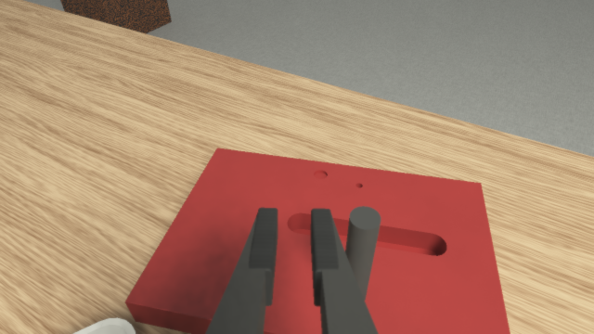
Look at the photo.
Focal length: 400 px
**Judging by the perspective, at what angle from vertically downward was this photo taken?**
49°.

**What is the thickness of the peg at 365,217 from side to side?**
1.5 centimetres.

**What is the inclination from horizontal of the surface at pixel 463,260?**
0°.

